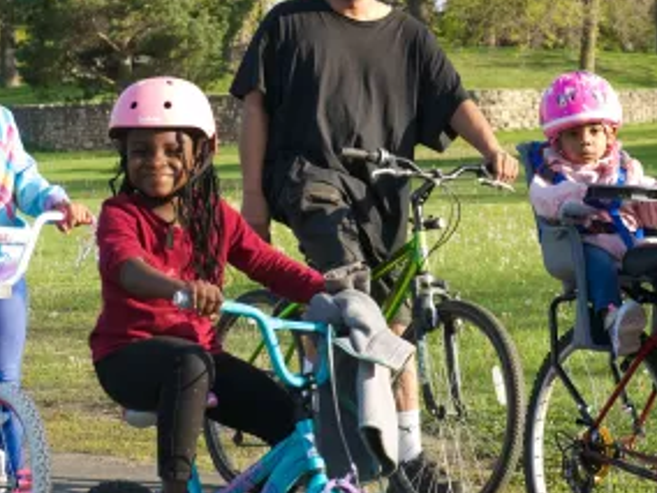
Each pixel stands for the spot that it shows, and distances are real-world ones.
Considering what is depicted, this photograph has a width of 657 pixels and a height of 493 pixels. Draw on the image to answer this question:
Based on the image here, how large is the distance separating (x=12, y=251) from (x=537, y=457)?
1840mm

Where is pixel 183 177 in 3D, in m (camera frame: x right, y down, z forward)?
(-0.39, -0.19, 5.95)

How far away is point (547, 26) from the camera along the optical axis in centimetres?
6419

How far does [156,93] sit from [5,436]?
5.10 ft

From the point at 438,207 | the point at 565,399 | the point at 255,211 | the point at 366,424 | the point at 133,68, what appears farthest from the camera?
the point at 133,68

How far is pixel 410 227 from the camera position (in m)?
8.23

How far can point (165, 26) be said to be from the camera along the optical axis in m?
61.8

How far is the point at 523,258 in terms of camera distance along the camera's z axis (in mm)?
19685

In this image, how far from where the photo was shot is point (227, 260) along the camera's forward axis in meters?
5.99

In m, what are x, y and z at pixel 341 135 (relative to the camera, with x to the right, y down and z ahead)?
(0.05, -0.40, 8.11)

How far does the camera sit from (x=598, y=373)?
6.85 m

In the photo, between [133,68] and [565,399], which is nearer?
[565,399]

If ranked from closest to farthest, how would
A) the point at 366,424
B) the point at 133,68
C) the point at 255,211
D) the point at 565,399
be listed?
the point at 366,424, the point at 565,399, the point at 255,211, the point at 133,68

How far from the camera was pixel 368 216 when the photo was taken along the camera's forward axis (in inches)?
321

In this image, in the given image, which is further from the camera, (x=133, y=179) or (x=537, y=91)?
(x=537, y=91)

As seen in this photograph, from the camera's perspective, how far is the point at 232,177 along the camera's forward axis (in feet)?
138

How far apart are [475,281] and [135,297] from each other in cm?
1159

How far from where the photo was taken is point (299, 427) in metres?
5.30

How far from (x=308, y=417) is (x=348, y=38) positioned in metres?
2.97

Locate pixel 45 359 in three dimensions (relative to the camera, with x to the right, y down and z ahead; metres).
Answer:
(-1.68, 0.67, 13.22)

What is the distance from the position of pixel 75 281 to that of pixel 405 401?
456 inches

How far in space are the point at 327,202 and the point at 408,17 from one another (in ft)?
2.56

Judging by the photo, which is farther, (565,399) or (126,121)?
(565,399)
